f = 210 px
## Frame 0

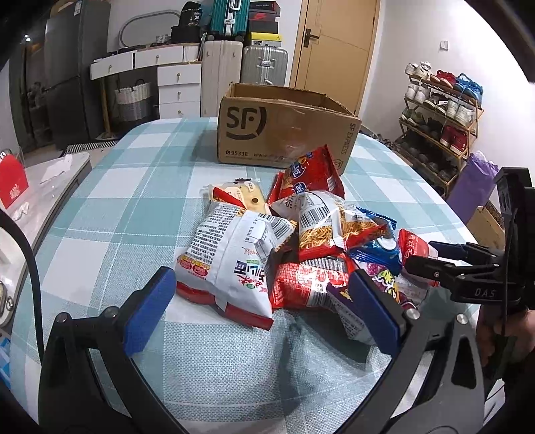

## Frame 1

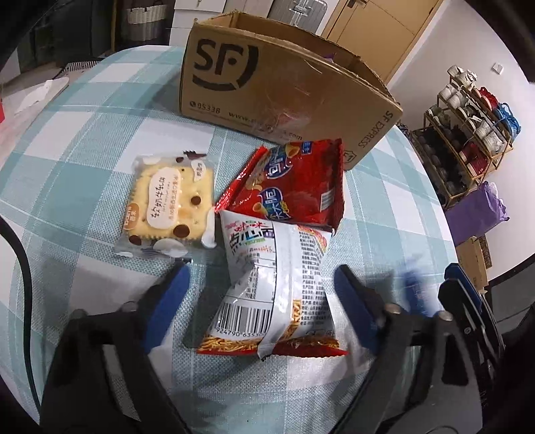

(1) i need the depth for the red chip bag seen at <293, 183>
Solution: Roughly 6.0 inches.
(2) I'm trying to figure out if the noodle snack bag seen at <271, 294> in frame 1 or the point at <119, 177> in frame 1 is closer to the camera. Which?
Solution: The noodle snack bag seen at <271, 294> in frame 1.
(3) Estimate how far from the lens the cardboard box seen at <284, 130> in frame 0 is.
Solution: Roughly 12.5 inches.
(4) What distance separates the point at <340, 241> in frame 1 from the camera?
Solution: Roughly 7.9 inches.
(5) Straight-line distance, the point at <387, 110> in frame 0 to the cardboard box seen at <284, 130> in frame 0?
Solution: Roughly 126.9 inches.
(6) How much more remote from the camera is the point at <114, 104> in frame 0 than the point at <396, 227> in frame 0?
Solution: Roughly 53.2 inches.
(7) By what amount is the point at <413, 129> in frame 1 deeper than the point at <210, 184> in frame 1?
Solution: Roughly 75.3 inches.
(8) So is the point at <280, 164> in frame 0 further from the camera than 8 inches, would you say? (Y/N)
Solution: Y.
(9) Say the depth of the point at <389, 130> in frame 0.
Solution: Roughly 99.5 inches.
